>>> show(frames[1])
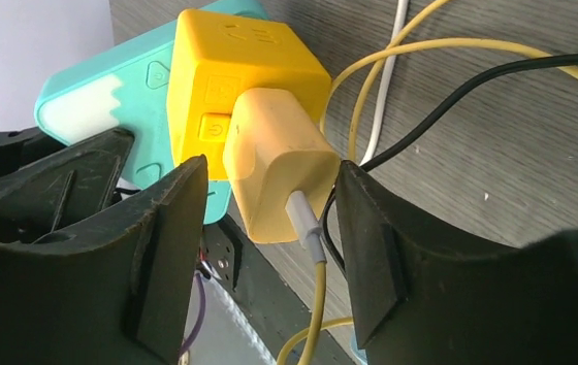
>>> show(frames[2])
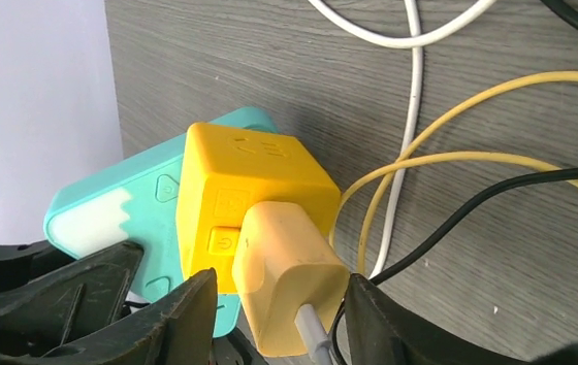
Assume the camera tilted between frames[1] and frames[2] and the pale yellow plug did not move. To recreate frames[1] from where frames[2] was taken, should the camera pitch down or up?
down
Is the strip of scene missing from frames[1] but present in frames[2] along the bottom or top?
top
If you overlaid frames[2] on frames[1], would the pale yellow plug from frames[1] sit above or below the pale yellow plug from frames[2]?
above
